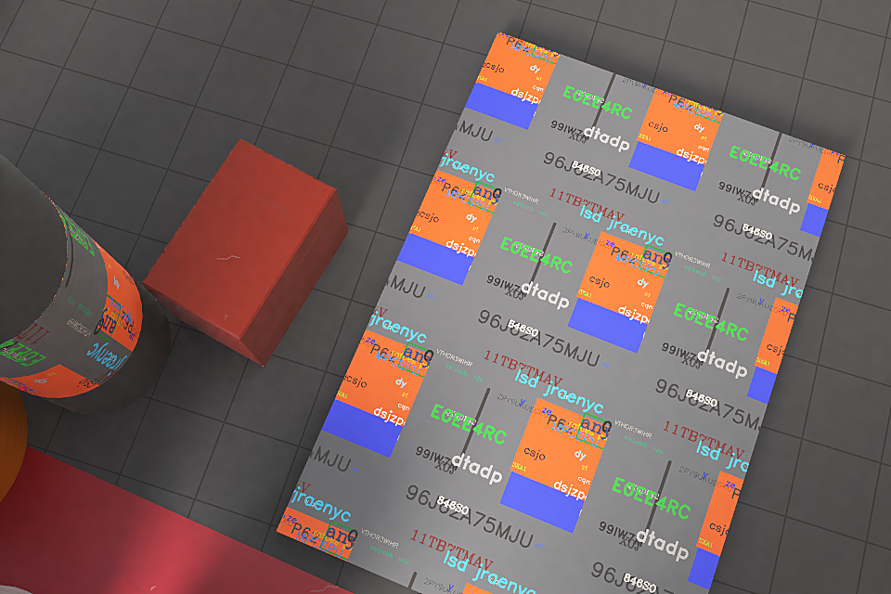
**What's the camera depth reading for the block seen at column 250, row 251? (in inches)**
14.2

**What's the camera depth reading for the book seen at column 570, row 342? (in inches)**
15.4

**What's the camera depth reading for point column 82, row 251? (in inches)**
12.0

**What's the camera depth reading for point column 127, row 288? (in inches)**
13.8

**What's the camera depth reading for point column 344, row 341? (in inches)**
15.8

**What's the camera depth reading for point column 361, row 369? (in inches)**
15.3

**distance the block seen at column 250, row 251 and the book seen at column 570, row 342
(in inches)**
5.4

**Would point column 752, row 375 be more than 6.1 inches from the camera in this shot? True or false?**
true

